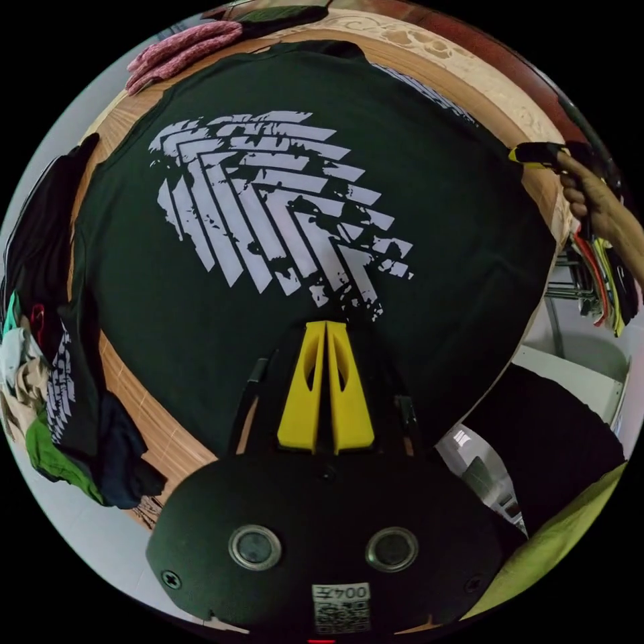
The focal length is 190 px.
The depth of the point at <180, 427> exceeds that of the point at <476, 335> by 3.6 cm.
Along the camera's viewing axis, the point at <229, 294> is 20.2 cm out.
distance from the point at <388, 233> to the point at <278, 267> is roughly 12.8 cm
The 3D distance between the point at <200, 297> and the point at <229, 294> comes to 4.4 cm.
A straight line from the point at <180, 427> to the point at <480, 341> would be 48.5 cm long.
